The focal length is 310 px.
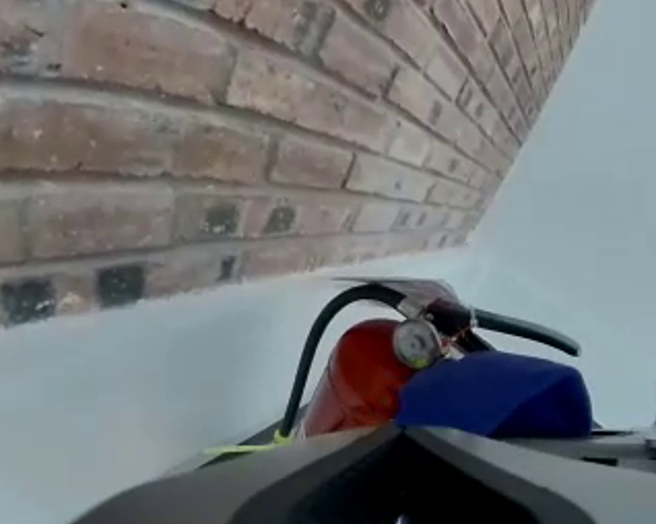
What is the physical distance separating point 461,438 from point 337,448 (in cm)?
4.0

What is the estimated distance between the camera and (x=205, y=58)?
8.08 inches

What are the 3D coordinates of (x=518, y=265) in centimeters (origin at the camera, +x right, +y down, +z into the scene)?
(60.0, 0.6, 86.6)

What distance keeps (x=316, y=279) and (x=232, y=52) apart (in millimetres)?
313

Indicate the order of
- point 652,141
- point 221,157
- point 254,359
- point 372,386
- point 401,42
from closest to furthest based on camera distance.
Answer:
point 372,386 < point 221,157 < point 401,42 < point 254,359 < point 652,141

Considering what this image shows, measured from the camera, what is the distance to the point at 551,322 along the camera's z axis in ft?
2.641

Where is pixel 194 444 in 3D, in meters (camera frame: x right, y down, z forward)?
(-0.190, 0.245, 0.386)

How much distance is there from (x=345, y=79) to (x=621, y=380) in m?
1.108

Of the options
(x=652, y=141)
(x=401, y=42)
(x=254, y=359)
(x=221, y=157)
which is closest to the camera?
(x=221, y=157)

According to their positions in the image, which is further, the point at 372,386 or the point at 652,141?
the point at 652,141

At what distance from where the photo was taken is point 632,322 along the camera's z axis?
64.3 cm

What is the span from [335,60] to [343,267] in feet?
1.012

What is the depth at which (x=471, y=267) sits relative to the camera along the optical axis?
38.16 inches

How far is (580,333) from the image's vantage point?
2.449 feet

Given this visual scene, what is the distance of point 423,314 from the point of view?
0.219 metres

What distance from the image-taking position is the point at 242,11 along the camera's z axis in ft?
0.649

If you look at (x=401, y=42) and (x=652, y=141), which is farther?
(x=652, y=141)

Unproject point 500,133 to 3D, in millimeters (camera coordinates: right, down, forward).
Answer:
(401, -319, 644)

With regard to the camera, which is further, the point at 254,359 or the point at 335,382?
the point at 254,359

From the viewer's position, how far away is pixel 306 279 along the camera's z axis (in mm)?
446

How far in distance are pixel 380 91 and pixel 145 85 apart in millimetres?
247

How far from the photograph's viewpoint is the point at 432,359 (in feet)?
0.651

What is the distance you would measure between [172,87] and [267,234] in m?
0.181
